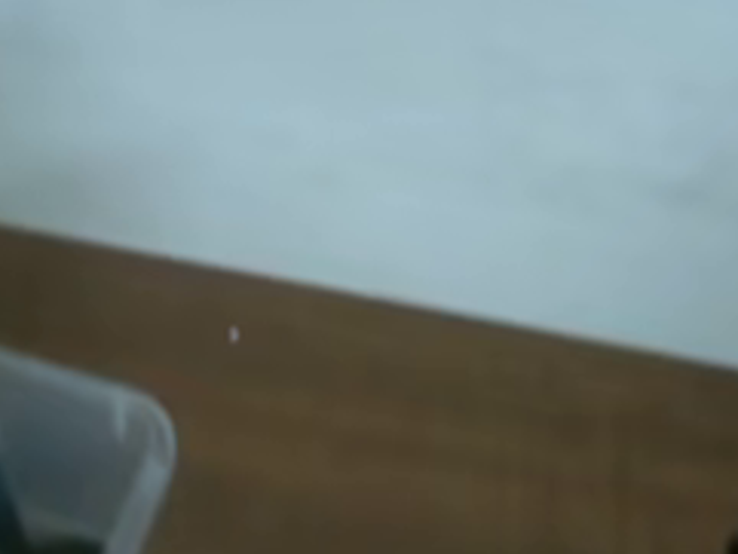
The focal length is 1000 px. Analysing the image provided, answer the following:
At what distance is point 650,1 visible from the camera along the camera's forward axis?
1.601 ft

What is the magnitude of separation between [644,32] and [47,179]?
362 millimetres

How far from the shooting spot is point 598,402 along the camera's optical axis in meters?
0.646

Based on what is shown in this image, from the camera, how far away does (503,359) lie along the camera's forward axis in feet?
2.150

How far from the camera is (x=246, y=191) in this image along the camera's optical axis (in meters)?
0.612

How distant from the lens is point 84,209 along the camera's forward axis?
25.26 inches

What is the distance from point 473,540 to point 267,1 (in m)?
0.311

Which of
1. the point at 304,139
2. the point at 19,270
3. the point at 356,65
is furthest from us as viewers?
the point at 19,270

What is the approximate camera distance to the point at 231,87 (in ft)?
1.810

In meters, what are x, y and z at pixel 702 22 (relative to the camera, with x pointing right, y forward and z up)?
(0.149, 0.495, 0.117)

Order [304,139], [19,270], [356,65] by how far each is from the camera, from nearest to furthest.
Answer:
1. [356,65]
2. [304,139]
3. [19,270]

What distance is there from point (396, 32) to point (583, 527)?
29.2 cm

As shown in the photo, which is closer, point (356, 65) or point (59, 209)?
point (356, 65)

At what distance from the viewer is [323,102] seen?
1.814 feet

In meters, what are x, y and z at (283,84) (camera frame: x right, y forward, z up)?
(-0.048, 0.547, 0.106)

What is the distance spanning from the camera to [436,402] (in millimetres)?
626

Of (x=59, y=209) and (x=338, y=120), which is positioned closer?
(x=338, y=120)

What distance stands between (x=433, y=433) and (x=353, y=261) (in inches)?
4.68

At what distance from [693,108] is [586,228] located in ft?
0.321

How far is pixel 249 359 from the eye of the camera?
0.622 meters

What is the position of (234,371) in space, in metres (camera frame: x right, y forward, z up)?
(-0.085, 0.615, -0.059)

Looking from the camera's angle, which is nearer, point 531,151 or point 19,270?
point 531,151

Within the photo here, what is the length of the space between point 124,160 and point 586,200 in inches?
10.69
